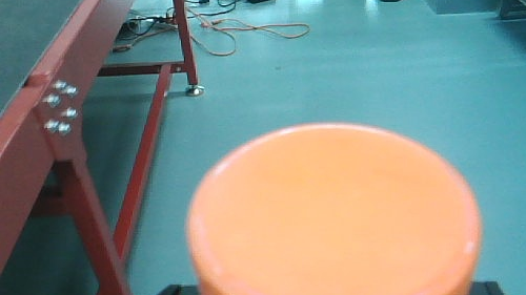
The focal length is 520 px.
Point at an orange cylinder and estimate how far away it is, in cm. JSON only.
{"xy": [334, 233], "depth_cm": 8.6}
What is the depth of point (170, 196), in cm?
174.7
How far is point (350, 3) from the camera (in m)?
3.081
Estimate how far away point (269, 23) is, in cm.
286.7
